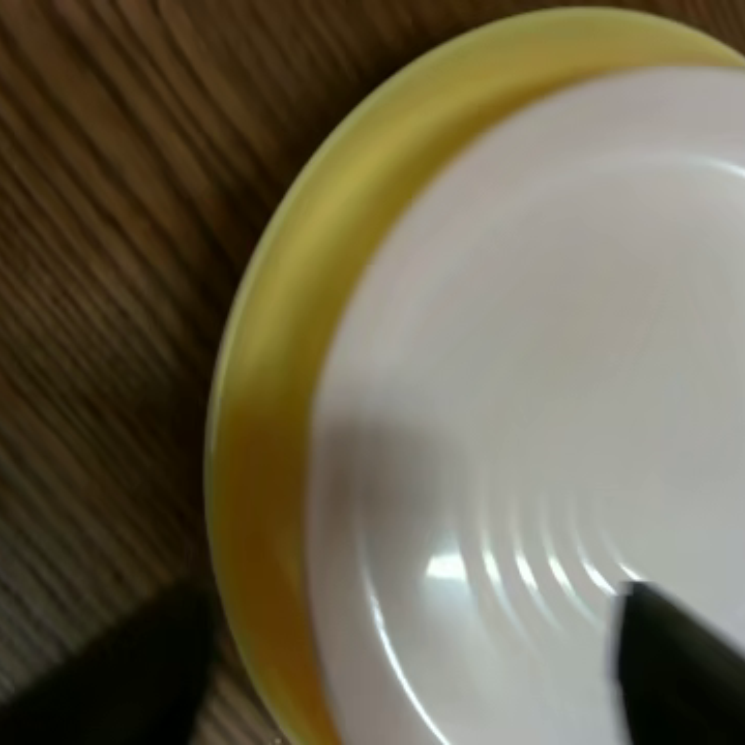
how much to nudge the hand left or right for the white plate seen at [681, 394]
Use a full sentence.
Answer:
For the fingers to line up with the white plate seen at [681, 394], the hand should shift 6.5 cm right.
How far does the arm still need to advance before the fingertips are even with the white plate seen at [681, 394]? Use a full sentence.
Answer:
In the pointing direction, the distance still to close between the jaws and the white plate seen at [681, 394] is 7.3 cm.
